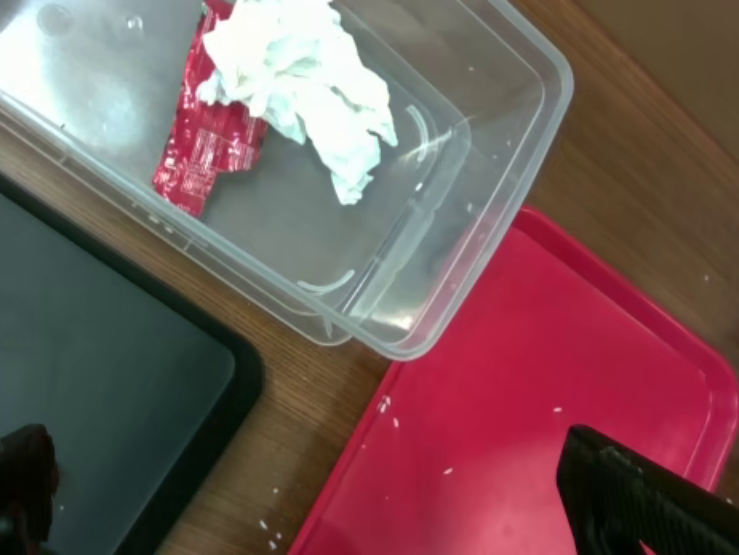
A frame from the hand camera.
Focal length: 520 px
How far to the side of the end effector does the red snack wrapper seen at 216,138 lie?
5.4 cm left
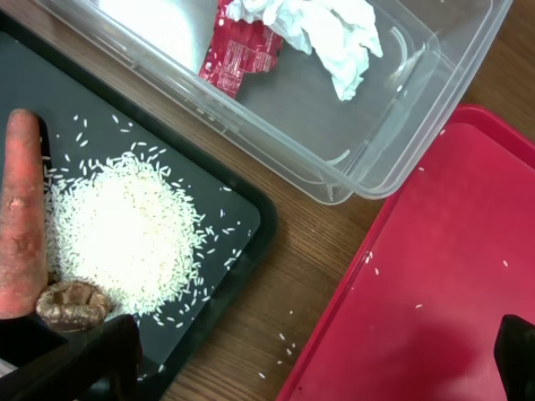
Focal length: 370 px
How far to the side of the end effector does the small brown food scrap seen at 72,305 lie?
17.3 cm left
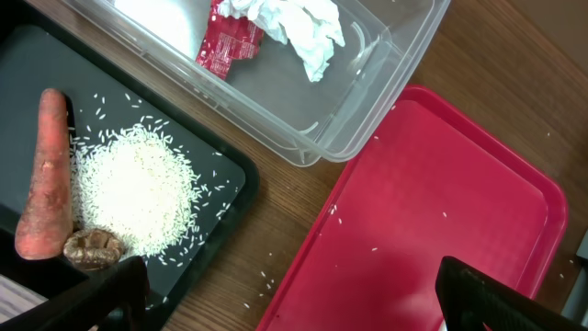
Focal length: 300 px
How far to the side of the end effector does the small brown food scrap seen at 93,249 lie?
17.2 cm left
